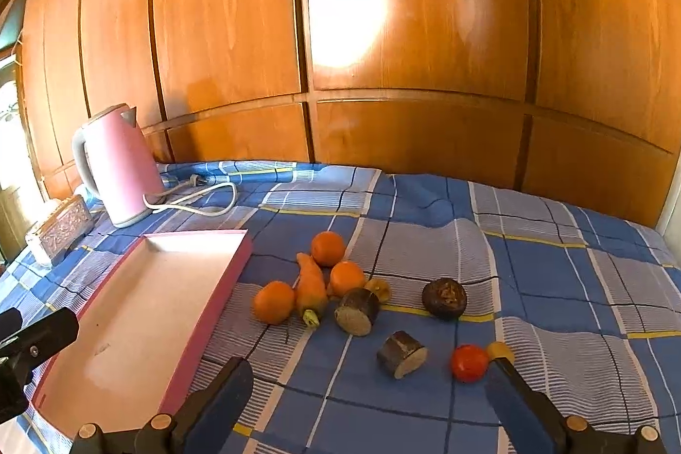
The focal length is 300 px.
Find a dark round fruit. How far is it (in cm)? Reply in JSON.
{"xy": [444, 298], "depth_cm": 26.8}
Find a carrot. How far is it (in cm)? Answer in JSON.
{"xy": [310, 287], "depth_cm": 27.7}
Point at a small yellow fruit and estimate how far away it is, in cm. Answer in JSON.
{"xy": [499, 350], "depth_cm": 21.8}
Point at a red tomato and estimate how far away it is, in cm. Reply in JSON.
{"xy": [467, 363], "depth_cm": 21.3}
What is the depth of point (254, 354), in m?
0.244
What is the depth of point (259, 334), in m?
0.265
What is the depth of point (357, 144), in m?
0.510
